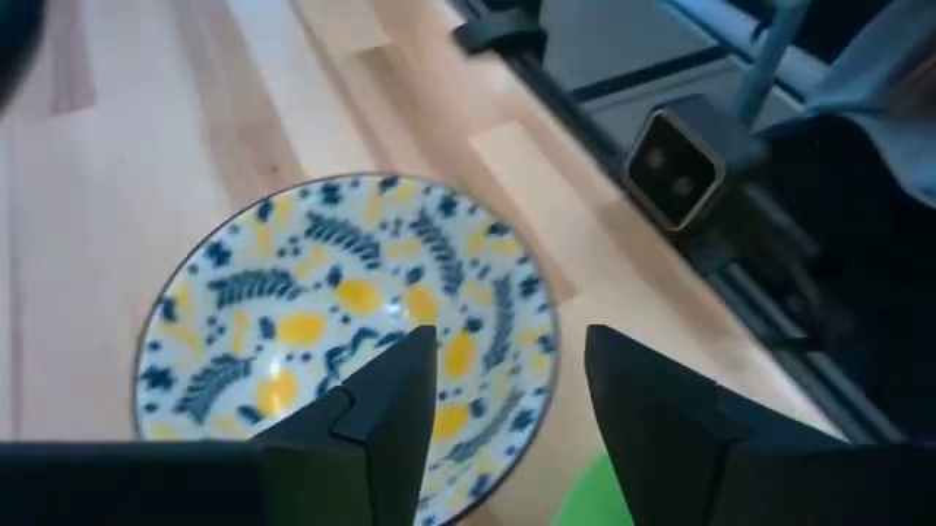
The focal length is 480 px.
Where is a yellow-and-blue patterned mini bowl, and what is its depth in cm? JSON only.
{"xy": [366, 256], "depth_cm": 18.8}
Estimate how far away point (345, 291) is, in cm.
18.9
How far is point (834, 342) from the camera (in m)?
0.20
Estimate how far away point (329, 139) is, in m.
0.26
